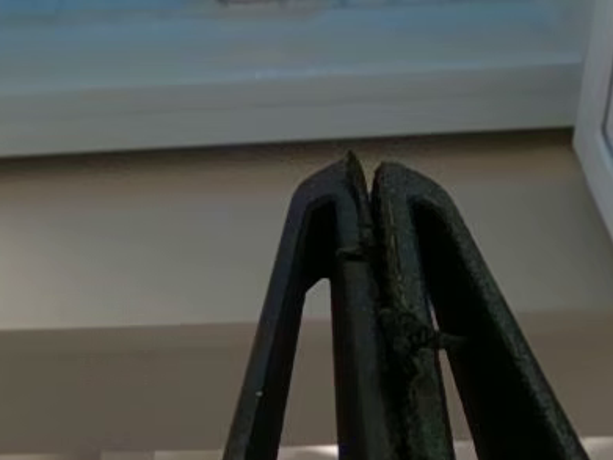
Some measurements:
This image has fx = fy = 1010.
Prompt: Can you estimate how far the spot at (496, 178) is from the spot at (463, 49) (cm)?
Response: 6.4

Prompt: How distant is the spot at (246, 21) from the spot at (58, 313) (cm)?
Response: 17.8

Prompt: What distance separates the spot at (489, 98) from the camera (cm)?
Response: 49.3

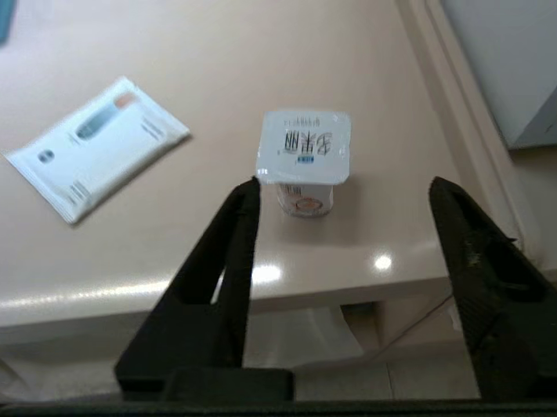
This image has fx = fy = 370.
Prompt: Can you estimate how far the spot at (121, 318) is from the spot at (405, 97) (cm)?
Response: 30.3

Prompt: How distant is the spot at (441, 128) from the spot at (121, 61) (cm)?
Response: 31.9

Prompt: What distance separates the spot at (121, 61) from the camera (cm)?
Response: 39.3

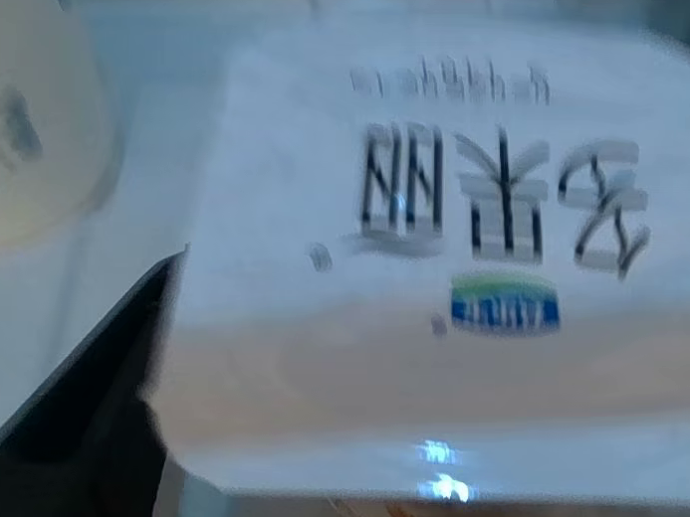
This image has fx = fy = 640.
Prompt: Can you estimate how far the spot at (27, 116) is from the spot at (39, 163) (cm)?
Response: 1.1

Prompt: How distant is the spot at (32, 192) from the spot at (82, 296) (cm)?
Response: 2.3

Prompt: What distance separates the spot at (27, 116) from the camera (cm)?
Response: 12.6

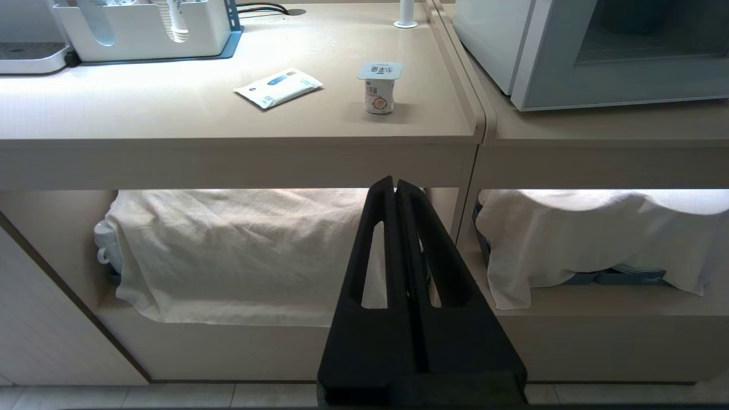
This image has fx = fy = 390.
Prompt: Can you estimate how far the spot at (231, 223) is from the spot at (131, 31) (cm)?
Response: 42.3

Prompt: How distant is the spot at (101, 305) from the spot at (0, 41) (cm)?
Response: 59.2

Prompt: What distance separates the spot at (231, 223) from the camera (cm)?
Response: 86.8

